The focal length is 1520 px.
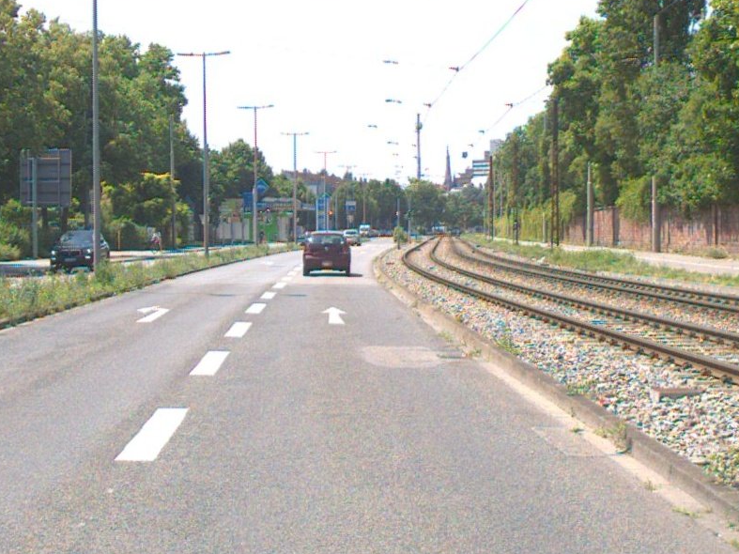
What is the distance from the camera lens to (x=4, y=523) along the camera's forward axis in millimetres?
7891

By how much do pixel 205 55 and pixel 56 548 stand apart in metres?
59.1

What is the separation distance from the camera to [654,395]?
42.6ft

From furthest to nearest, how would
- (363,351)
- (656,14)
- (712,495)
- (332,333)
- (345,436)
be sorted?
(656,14)
(332,333)
(363,351)
(345,436)
(712,495)

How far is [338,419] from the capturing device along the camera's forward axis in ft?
40.6

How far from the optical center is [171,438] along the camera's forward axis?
11.2 meters

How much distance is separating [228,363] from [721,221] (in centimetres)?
4321

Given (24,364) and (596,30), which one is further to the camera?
(596,30)

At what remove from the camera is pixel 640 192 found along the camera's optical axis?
2901 inches

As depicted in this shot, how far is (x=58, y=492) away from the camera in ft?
28.8

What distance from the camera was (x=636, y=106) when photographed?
71.3 meters

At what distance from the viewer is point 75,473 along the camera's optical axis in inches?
369

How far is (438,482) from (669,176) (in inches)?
2284

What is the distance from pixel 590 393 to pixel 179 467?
4569 mm

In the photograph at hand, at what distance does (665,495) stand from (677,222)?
59.6 m

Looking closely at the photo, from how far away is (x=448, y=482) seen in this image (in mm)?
9371

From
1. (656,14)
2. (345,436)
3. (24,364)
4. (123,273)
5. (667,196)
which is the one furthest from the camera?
(656,14)

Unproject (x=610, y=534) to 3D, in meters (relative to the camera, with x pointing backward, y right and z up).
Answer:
(-7.69, 1.21, -1.23)

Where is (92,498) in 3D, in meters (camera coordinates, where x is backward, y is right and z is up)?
(-8.66, -1.58, -1.20)

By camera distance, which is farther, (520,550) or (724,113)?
(724,113)

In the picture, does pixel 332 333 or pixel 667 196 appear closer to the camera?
pixel 332 333

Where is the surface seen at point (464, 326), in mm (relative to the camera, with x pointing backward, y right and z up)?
(-22588, 1409, -689)

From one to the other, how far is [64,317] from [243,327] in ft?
12.9
